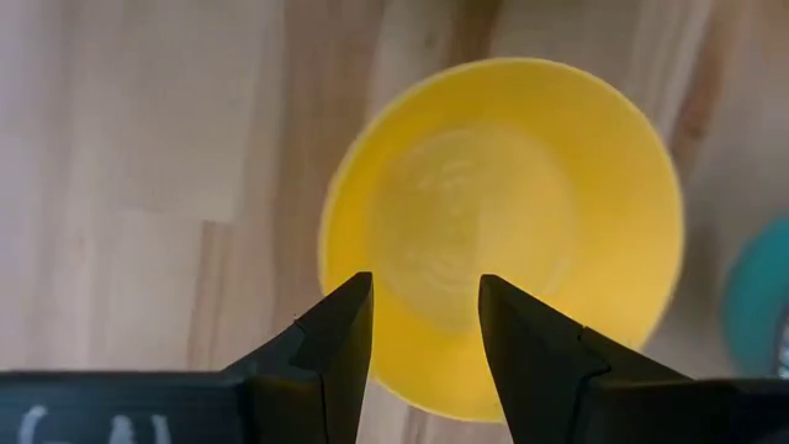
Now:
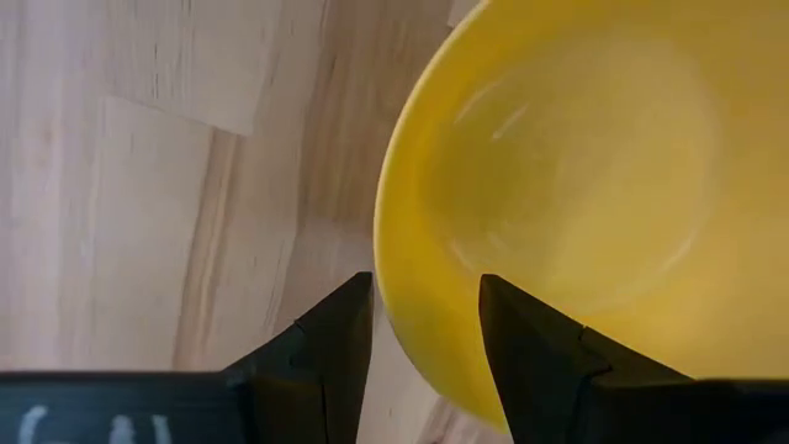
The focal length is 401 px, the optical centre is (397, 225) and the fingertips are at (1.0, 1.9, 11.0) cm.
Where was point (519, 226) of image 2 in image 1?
[440, 264]
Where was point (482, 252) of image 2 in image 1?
[417, 285]
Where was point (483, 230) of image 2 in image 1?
[414, 270]
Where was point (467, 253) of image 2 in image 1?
[406, 287]
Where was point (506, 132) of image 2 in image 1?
[427, 183]
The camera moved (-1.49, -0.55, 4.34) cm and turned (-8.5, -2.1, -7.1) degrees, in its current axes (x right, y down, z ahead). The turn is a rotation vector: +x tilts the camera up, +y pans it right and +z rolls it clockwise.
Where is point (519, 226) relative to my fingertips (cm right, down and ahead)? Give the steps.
In image 1: (440, 264)
Lens distortion: small
With the camera's turn undone = (440, 264) rotated by (8.5, 2.1, 7.1) degrees = (453, 210)
Disparity in x = 453 − 519 = -66 px
Pixels from centre = 453 − 397 = 56 px
Depth = (focal length × move right − pixels from centre × move ahead) / disparity = (401 × (-1.49) − 56 × 4.34) / (-66) = (-597.49 − 243.04) / (-66) = -840.53 / (-66) = 12.7 cm
Right of the camera = (x − centre x) × depth / focal length = (519 − 397) × 12.7 / 401 = 3.9 cm
Down from the camera = (y − centre y) × depth / focal length = (226 − 225) × 12.7 / 401 = 0.0 cm
Offset = (right, down, depth) − fingertips = (3.9, 0.0, 12.7) − (1.0, 1.9, 11.0) = (2.9, -1.9, 1.7) cm
Is that point where the fingertips would close? no
